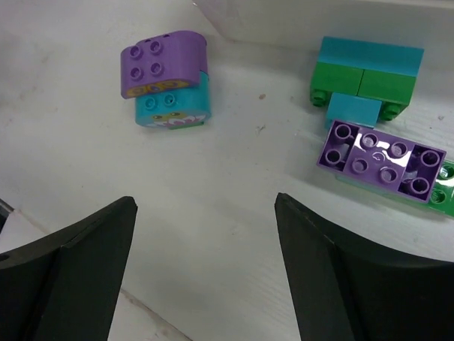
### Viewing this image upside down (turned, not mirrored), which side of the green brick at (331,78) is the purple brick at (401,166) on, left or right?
Left

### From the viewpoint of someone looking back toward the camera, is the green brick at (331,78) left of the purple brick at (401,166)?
No

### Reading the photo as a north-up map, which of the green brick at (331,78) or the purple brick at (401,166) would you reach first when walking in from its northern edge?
The green brick

